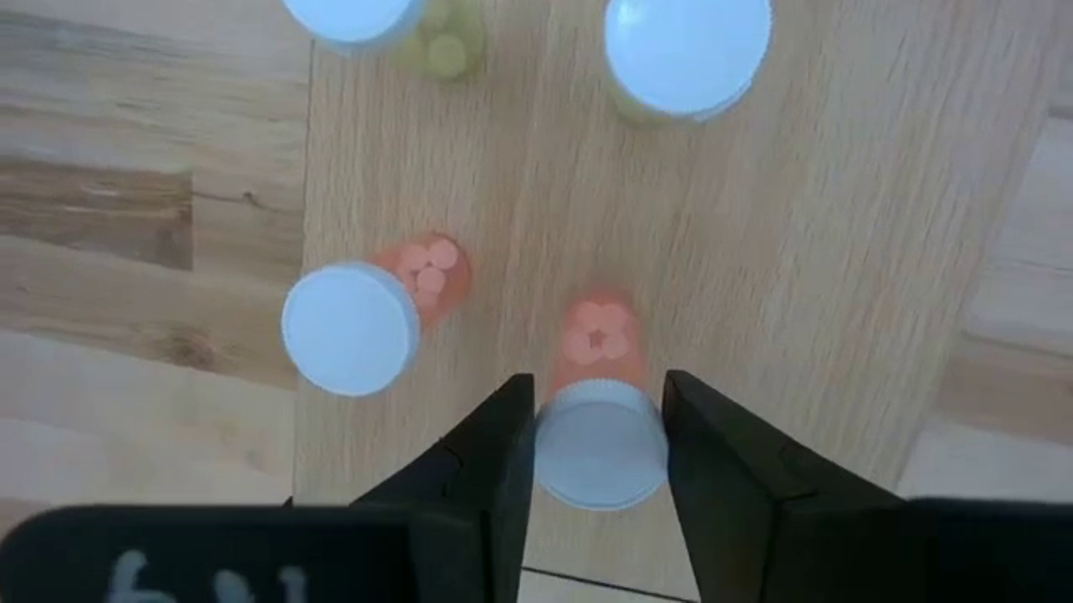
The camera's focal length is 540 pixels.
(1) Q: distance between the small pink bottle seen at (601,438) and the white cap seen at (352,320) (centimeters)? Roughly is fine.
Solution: approx. 5 centimeters
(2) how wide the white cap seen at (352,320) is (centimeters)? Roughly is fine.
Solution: approx. 3 centimeters
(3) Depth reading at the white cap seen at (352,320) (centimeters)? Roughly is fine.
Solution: approx. 10 centimeters
